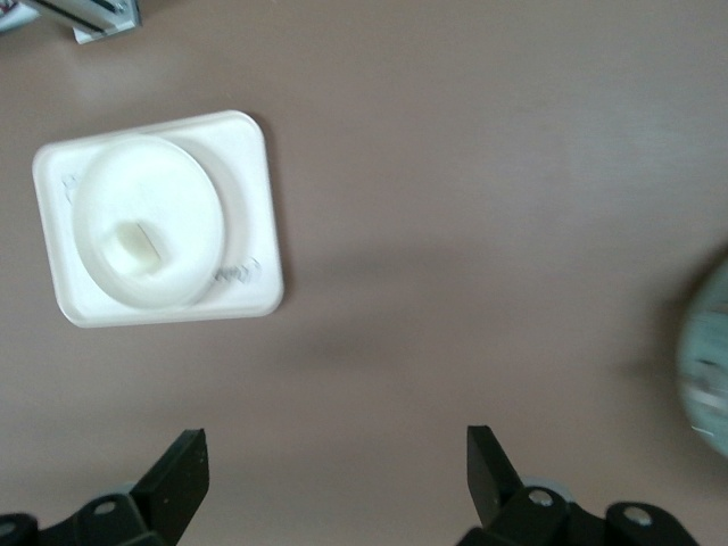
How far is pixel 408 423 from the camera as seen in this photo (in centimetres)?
48.1

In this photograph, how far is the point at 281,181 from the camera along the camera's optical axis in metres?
0.47

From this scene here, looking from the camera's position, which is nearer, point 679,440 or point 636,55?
point 636,55

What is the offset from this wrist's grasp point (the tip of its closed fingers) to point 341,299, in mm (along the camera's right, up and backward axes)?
(-16, 33, -313)

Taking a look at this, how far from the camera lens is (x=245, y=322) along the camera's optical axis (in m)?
0.51

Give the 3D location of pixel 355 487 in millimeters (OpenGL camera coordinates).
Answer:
(-13, -246, -507)

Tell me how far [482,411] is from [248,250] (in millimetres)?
306

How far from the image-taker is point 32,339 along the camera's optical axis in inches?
23.05

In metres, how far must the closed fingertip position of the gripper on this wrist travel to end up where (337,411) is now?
0.35

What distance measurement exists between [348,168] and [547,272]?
22.3cm

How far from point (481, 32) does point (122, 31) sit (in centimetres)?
39.1

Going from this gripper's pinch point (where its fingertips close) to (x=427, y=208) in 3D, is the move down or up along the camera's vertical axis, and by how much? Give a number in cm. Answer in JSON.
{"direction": "up", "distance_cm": 12.6}

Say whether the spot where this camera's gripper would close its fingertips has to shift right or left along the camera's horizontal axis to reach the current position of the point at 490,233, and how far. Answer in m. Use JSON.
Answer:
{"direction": "right", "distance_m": 0.132}

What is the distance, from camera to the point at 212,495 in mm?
555

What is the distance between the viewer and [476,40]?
0.41 metres

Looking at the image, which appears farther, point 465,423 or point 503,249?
point 465,423

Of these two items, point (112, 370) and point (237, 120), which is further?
point (112, 370)

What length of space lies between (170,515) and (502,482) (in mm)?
90

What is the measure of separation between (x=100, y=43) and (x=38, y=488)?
0.61m

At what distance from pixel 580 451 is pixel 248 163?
45.6 cm

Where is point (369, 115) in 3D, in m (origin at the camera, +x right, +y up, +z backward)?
(0.002, 0.160, -0.441)

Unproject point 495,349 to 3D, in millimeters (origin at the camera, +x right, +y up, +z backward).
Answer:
(131, -76, -447)

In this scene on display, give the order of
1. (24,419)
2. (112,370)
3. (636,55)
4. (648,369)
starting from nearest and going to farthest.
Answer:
1. (636,55)
2. (648,369)
3. (112,370)
4. (24,419)

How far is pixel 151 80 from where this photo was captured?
0.49m

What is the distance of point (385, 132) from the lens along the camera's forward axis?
44.0 cm

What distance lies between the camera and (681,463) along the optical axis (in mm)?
422

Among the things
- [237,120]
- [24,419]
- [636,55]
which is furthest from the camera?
[24,419]
